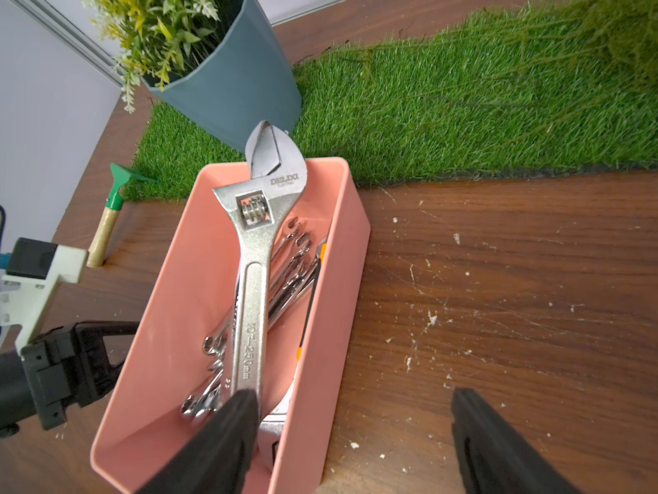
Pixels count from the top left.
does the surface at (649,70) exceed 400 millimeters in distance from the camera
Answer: no
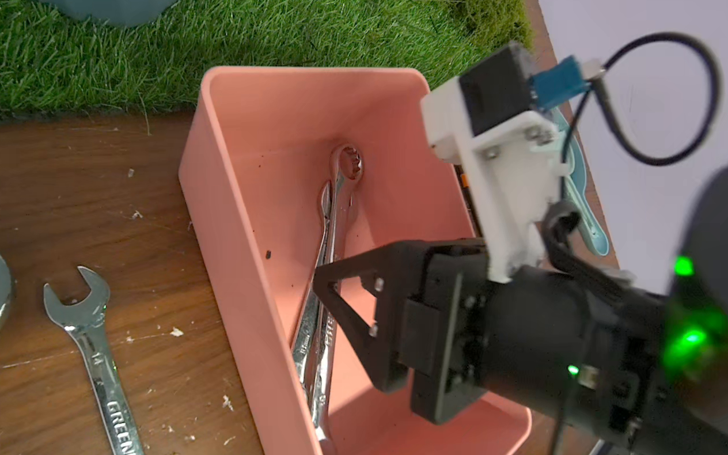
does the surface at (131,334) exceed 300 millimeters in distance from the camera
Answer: no
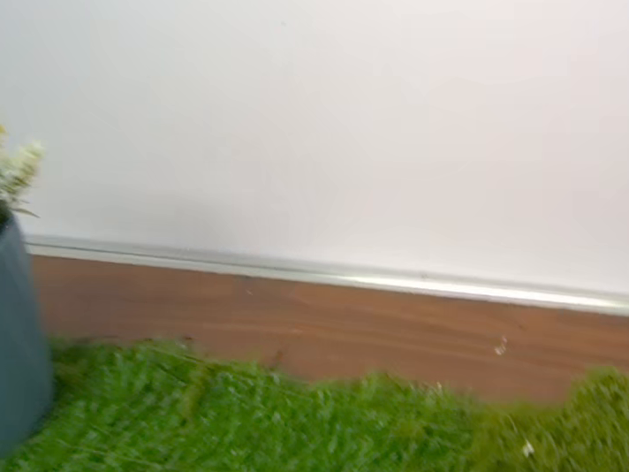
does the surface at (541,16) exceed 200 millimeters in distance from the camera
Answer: yes
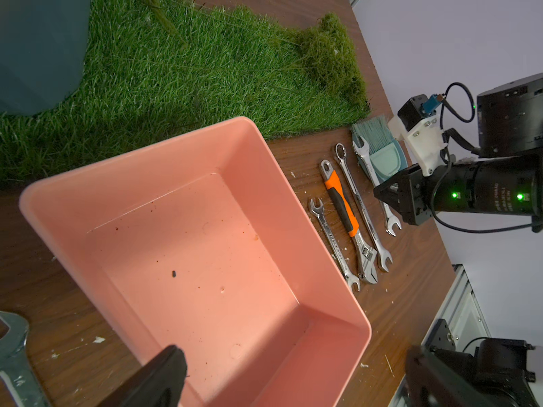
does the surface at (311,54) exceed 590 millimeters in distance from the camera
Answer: no
